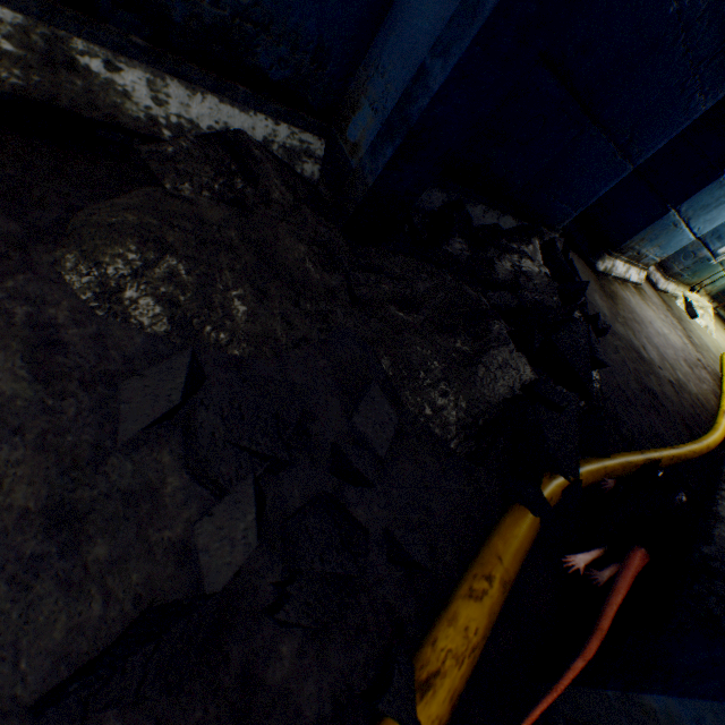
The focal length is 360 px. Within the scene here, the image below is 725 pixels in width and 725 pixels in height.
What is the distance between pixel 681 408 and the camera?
93.3 inches

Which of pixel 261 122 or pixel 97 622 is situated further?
pixel 261 122

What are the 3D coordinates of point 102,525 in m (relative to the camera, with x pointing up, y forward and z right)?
(-0.20, 0.45, -0.33)

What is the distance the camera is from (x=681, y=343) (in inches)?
145

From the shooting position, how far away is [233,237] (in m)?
0.73

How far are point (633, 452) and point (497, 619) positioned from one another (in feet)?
3.50

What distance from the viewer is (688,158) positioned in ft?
8.43

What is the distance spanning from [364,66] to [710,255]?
18.6 ft

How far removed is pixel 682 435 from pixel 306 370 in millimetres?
2380

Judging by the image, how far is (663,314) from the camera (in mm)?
4000

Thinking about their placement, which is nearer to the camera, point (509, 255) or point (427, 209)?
point (427, 209)

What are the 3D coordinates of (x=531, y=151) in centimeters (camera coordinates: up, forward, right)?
(87, 149, 70)

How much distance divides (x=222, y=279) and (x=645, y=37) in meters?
1.61

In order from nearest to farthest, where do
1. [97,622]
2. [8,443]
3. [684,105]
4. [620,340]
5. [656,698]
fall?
1. [97,622]
2. [8,443]
3. [656,698]
4. [684,105]
5. [620,340]

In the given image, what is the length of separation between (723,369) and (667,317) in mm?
968

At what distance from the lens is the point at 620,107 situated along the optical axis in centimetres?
146

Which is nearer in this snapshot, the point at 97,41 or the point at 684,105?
the point at 97,41

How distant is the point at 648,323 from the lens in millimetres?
3232

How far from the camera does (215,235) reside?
70 centimetres

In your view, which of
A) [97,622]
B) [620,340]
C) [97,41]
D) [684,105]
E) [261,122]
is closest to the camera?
[97,622]

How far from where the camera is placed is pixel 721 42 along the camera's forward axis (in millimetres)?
1366

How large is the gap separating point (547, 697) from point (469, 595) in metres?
0.16

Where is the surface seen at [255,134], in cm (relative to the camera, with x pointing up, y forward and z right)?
(59, 94, -28)
